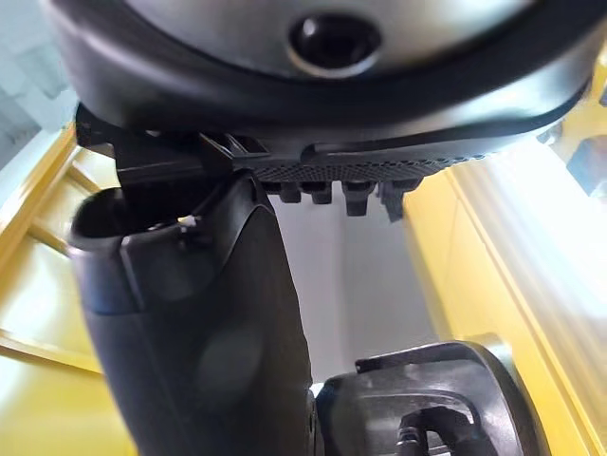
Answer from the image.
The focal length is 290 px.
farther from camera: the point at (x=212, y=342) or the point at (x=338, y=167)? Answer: The farther one is the point at (x=338, y=167).
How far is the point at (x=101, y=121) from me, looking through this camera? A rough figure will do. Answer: Roughly 2 inches from the viewpoint.
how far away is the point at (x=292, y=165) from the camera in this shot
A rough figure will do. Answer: It's about 3 inches away.
